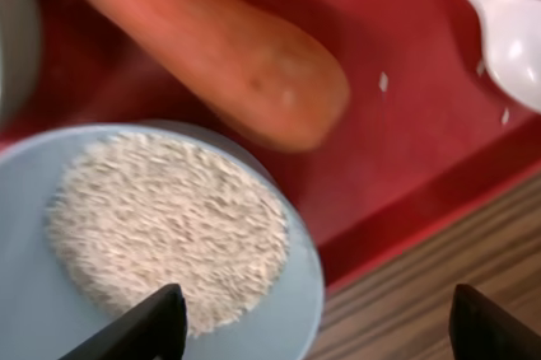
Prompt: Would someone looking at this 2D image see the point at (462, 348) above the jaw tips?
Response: No.

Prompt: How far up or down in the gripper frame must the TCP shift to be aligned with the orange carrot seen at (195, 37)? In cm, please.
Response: Shift 5 cm up.

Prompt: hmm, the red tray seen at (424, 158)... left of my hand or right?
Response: The answer is right.

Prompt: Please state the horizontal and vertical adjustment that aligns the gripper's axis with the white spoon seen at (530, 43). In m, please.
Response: Go 0.08 m to the right and 0.04 m up.

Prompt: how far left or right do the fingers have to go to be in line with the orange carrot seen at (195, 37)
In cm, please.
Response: 4 cm to the left, approximately.

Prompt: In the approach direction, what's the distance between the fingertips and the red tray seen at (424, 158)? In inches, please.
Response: 3 in from the fingertips.

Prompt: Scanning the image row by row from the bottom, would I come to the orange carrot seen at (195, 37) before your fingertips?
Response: No.

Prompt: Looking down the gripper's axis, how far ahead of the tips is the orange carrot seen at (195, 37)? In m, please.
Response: 0.05 m or so.

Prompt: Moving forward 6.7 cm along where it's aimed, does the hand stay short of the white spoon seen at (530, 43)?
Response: yes

